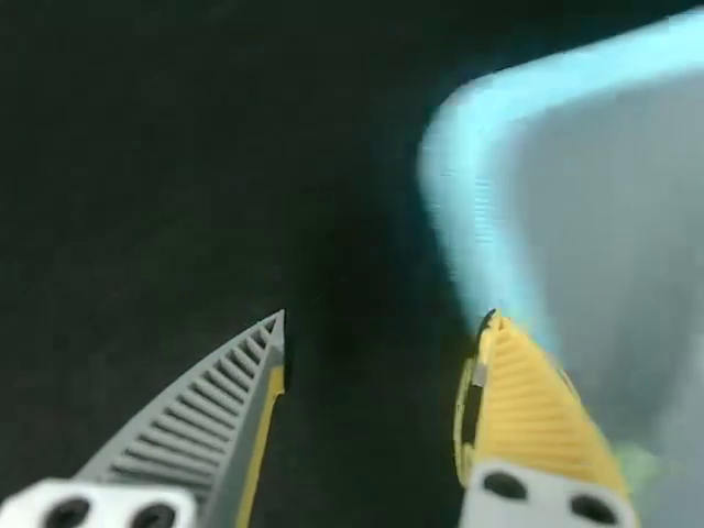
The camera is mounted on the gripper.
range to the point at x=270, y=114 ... 0.138 metres
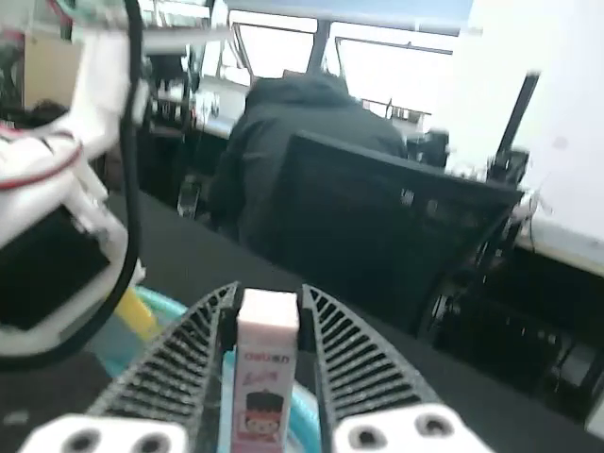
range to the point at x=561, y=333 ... 1.458 metres
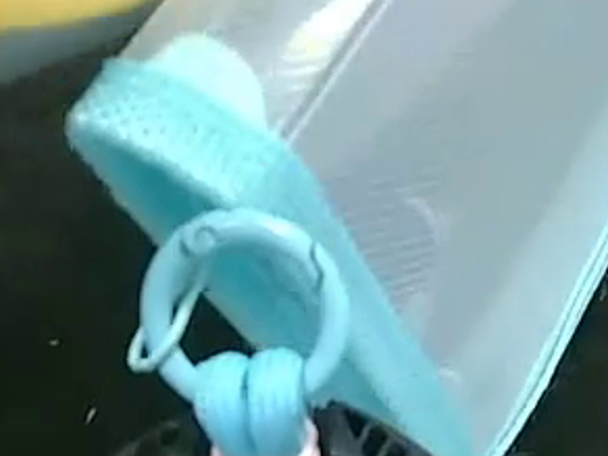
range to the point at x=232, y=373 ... 0.121 metres
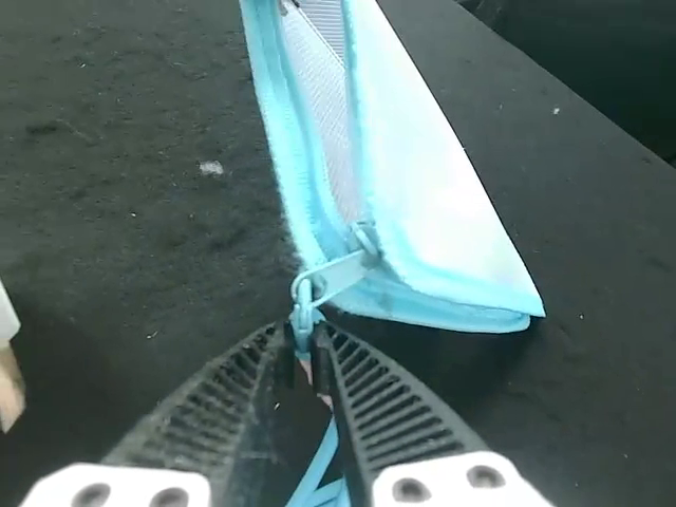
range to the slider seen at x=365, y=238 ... 0.147 metres
